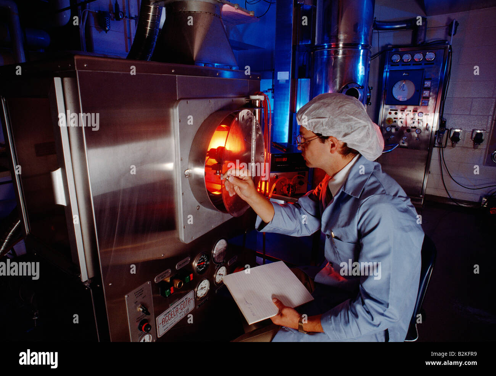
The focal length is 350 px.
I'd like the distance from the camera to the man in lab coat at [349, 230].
Roughly 42.1 inches
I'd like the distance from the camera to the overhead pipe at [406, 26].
Roughly 122.5 inches
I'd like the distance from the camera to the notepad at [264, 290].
Roughly 45.0 inches
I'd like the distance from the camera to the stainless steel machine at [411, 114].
Roughly 127.2 inches
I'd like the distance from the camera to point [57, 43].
Roughly 78.4 inches
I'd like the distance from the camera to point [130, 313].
Roughly 37.5 inches
